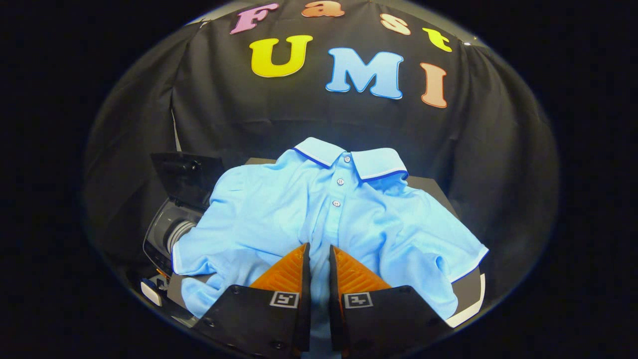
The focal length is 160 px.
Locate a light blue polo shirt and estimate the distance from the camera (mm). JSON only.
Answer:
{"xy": [309, 209], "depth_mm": 163}

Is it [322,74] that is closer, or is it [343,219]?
[343,219]

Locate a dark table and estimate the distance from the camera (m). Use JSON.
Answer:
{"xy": [428, 187], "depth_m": 0.239}

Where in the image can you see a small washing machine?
(167,234)

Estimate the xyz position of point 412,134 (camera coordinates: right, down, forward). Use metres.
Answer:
(0.444, -0.270, 0.675)

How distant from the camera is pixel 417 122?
2.071 ft

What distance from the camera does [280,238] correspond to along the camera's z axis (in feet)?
0.45

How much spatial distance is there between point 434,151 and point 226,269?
960 millimetres

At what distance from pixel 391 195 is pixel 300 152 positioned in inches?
5.33

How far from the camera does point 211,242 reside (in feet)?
0.37

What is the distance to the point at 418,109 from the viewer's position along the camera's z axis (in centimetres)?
59.1

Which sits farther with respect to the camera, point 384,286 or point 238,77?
point 238,77

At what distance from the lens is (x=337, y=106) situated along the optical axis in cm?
66.4

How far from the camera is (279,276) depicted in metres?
0.08

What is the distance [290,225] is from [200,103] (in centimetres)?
92.4

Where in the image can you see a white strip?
(472,308)

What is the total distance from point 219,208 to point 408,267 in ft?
0.66

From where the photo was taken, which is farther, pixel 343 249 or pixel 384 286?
pixel 343 249

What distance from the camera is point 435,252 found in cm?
10.7

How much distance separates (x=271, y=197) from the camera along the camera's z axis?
0.574 feet

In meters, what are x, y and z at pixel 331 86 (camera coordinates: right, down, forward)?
(0.037, -0.496, 0.601)
